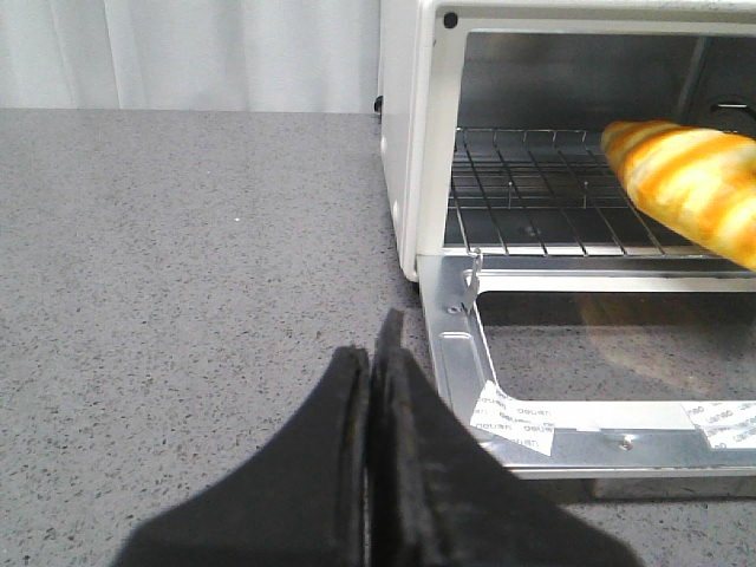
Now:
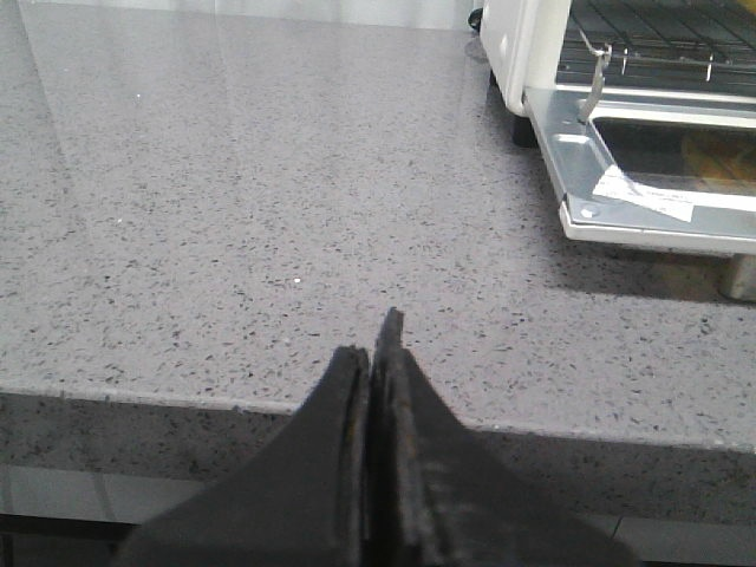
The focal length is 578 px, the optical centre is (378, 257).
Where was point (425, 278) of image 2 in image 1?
hidden
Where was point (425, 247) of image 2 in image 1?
hidden
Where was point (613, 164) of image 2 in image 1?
[489, 378]
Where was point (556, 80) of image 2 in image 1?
[445, 244]
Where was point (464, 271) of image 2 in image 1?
hidden
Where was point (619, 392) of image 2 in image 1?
out of view
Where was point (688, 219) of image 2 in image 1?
[548, 452]
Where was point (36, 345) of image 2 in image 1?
out of view
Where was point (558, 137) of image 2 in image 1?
[442, 335]
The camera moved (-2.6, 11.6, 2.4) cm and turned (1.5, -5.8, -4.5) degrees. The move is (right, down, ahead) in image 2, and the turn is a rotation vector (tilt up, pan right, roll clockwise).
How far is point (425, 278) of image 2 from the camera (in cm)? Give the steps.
In image 1: hidden, so can't triangulate
Depth by eye ≈ 25.0 cm
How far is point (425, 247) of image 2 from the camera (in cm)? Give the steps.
In image 1: hidden, so can't triangulate
Depth by eye ≈ 27.1 cm
